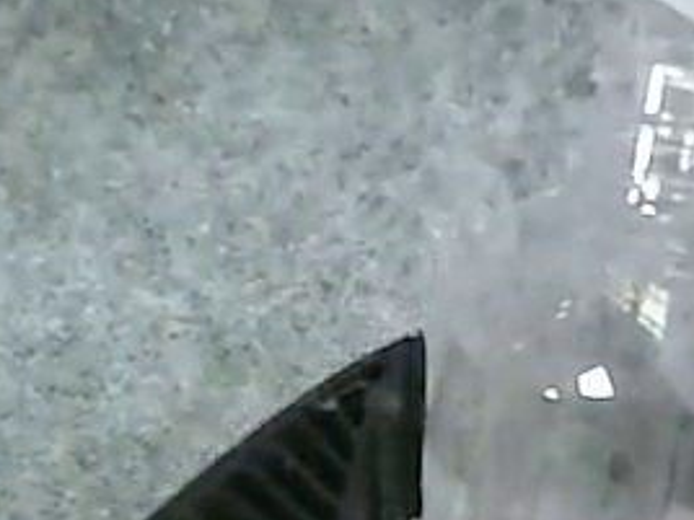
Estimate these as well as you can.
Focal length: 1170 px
What's the depth of the surface at (107, 366) in this frame? Give it in mm. No need to be exact. Number only.
160
The surface at (55, 182): less than 300 millimetres from camera?
Yep
how far is the surface at (120, 151) from the surface at (107, 366) in real life
Give it in mm. No need to be exact. Number only.
29
Distance between the surface at (120, 195) and the surface at (34, 492) please
Give it in mm. No need to be exact. Number only.
44
Please report the distance between the lens and the surface at (34, 492). Give it in mm. No need to be exact. Number only.
167
In three-dimensional space, how far apart are the surface at (55, 182) and the surface at (433, 226)? Give it in mm. No need to be exact. Number only.
47
At what distance from the camera does the surface at (120, 195) appear? Give it in mm. No need to be exact. Number only.
152
At what distance from the camera does the surface at (120, 151) appear? Give it in mm. No need to be exact. Number only.
150
